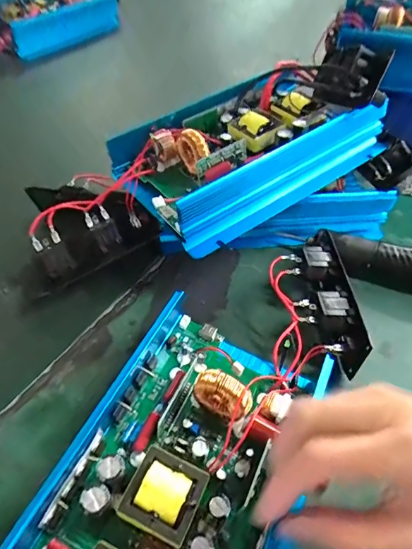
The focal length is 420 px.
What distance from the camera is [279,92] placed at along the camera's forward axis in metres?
0.467

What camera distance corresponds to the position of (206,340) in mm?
366

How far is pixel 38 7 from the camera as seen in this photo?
0.743 meters

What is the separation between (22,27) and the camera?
0.709 meters

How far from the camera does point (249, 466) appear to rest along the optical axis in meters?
0.298

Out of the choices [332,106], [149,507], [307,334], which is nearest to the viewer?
[149,507]

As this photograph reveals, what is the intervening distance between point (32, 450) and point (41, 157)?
2.998 ft

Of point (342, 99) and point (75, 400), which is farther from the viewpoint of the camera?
point (342, 99)

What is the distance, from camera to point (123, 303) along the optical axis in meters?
0.409

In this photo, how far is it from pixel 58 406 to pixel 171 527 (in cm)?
13.8

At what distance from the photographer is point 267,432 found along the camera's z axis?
0.295 m

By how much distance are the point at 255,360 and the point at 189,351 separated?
0.061m

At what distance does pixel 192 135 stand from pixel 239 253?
0.132 meters

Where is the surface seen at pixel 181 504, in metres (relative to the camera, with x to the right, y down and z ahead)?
(-0.015, 0.139, 0.254)

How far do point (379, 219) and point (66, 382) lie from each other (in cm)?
37.7

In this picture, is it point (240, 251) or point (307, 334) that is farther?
point (240, 251)

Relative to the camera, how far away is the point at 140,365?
328mm

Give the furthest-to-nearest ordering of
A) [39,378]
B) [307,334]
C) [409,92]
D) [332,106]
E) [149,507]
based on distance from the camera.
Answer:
[409,92], [332,106], [307,334], [39,378], [149,507]

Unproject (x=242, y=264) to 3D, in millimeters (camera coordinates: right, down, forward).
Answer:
(39, -11, 446)

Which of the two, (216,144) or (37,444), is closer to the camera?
(37,444)

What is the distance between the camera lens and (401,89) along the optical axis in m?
0.503

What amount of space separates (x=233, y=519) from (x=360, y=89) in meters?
0.374

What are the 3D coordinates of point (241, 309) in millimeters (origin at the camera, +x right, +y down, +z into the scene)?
(35, 34, 411)
